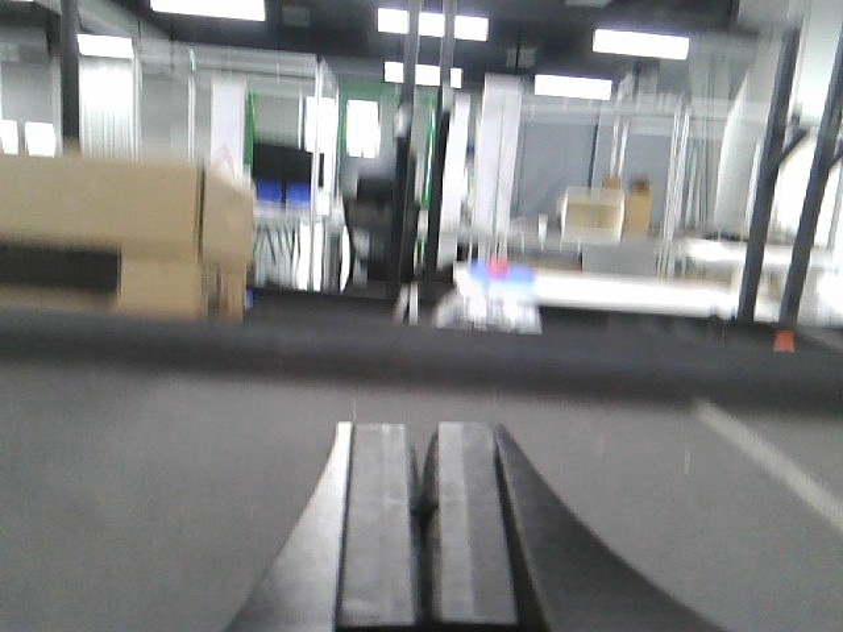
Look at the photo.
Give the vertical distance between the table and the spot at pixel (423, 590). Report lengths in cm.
approx. 25.1 centimetres
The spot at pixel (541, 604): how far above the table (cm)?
approx. 25.6 centimetres
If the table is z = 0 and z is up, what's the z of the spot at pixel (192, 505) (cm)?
approx. 0.0 centimetres
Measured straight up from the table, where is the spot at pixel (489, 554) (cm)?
approx. 25.2 centimetres
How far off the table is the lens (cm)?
approx. 29.8 centimetres
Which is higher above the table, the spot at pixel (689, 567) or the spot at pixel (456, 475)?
the spot at pixel (456, 475)
